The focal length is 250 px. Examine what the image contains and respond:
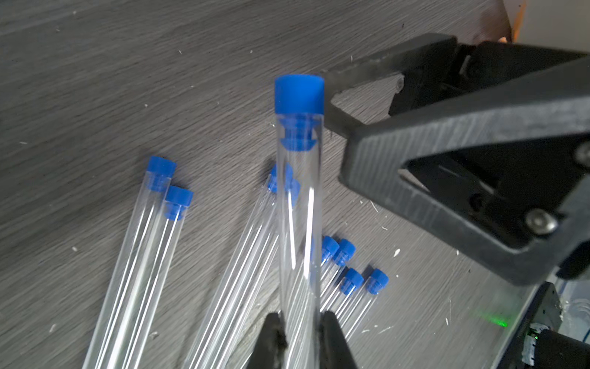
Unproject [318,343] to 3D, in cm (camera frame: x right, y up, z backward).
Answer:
(0.8, -5.2, -8.6)

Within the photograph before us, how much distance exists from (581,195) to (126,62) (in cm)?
22.5

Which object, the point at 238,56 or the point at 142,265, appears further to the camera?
the point at 238,56

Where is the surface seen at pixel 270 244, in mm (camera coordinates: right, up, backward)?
(-20, -46, -203)

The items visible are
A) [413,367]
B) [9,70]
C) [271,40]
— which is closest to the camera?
[9,70]

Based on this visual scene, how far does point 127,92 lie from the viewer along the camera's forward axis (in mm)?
165

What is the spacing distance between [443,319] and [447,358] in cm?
4.5

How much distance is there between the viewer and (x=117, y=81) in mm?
163

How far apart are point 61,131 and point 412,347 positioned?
13.93 inches

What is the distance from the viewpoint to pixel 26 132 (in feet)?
0.46

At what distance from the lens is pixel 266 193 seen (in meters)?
0.20

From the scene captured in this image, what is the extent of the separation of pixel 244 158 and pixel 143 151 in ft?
0.23

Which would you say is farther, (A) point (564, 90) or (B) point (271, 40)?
(B) point (271, 40)

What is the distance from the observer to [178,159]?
0.18 metres

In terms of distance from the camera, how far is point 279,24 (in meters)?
0.22

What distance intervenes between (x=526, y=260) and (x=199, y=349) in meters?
0.19

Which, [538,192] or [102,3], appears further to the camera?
[102,3]

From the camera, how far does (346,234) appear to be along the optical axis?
239mm

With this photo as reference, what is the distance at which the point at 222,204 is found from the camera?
0.617 feet

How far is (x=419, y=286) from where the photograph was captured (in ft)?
0.92

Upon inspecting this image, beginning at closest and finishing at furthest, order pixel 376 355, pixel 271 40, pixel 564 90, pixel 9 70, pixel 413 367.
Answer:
1. pixel 564 90
2. pixel 9 70
3. pixel 271 40
4. pixel 376 355
5. pixel 413 367

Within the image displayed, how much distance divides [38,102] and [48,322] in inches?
4.72

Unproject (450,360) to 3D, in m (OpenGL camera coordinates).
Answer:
(0.185, -0.197, -0.297)
